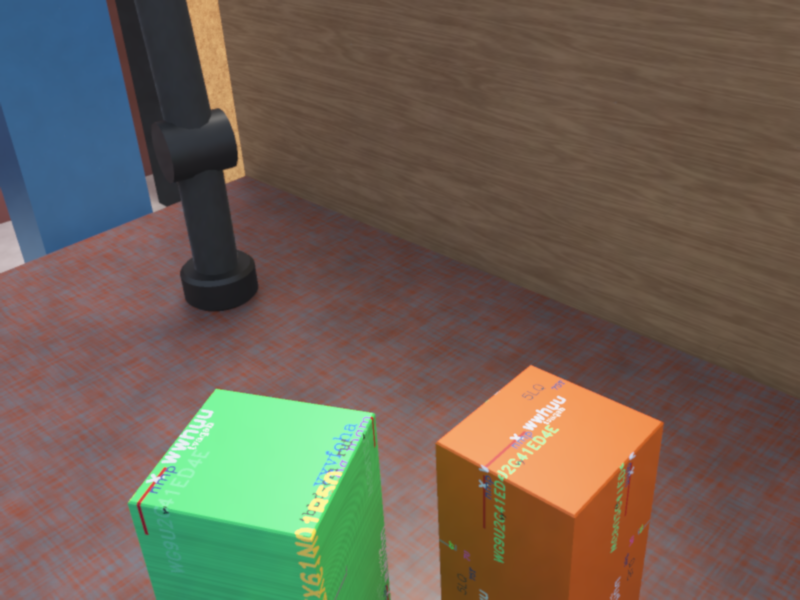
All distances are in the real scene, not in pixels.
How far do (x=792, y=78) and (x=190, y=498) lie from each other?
50.2 centimetres

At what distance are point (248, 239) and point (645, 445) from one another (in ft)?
2.266

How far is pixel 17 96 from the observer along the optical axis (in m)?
1.823

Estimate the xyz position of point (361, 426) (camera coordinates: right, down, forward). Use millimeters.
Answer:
(-16, 53, 358)

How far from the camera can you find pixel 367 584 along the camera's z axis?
1.260 feet

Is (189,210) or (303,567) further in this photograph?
(189,210)

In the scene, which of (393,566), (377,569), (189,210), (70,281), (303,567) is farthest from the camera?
(70,281)

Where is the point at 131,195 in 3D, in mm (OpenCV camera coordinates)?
(-658, -256, 2100)

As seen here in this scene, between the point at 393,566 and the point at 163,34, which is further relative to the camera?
the point at 163,34

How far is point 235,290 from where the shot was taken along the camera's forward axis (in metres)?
0.842

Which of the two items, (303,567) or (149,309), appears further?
(149,309)

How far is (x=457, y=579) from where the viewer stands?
40.3cm

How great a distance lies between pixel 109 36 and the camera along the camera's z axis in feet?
6.313

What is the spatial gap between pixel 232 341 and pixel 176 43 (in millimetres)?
271

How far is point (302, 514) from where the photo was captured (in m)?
0.317

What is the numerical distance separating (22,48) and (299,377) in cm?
139.4

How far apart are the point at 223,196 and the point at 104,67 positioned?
1304 millimetres

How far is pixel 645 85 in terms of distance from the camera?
0.680m

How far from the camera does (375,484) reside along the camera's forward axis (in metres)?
0.379

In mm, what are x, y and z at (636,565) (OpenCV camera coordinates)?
(113, 127, 410)

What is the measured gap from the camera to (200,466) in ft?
1.122

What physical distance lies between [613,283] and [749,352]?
0.437 feet

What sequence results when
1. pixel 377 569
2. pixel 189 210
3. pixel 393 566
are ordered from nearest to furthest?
pixel 377 569 → pixel 393 566 → pixel 189 210
